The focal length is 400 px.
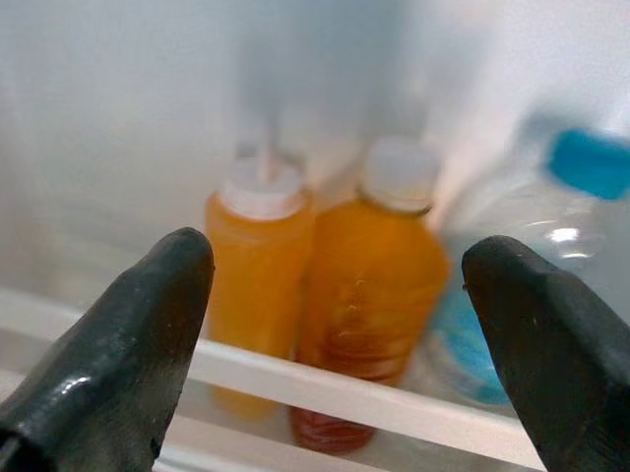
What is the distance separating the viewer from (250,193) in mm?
181

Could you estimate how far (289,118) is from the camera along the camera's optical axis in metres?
0.206

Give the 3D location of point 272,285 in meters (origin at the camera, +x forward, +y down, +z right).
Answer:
(0.197, 0.026, -0.021)

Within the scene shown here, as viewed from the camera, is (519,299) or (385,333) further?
(385,333)

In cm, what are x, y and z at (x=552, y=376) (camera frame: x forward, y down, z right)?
(6.9, 2.5, 4.1)

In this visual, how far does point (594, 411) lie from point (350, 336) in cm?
13.2

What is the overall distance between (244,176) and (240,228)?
0.024 m

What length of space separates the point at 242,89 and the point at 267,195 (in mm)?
60

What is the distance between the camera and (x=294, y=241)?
0.187 metres

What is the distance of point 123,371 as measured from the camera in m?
0.058

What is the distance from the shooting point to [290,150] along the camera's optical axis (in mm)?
213

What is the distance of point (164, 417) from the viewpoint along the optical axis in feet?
0.235

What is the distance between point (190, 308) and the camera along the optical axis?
0.081 metres

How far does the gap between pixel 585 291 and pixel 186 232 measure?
83 mm

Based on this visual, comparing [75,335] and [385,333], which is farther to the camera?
[385,333]

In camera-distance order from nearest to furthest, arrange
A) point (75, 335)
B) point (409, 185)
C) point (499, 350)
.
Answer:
point (75, 335) → point (499, 350) → point (409, 185)

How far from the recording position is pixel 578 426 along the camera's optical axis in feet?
0.207

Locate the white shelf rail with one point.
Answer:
[345,388]
